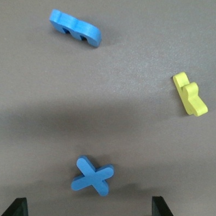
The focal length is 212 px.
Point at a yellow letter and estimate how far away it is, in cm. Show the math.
Position in the image: (189, 94)
Edges: (180, 73), (199, 116)
Size in the image = sqrt((199 - 180)^2 + (116 - 73)^2) = 47 px
Real size ≈ 3.6 cm
Depth = focal length * real size / size in the image = 212 * 3.6 / 47 = 16.2 cm
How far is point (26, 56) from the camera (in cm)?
17.0
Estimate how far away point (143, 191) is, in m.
0.18
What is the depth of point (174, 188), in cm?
18.1
